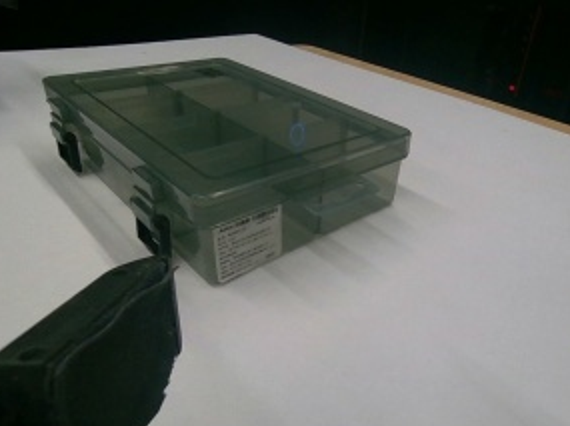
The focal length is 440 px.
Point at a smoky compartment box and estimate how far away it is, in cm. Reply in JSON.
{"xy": [209, 131], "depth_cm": 26.0}
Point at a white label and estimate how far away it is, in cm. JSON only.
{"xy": [247, 237], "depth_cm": 19.0}
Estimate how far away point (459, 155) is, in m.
0.341
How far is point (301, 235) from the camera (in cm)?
21.7
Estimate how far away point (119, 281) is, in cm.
7.5
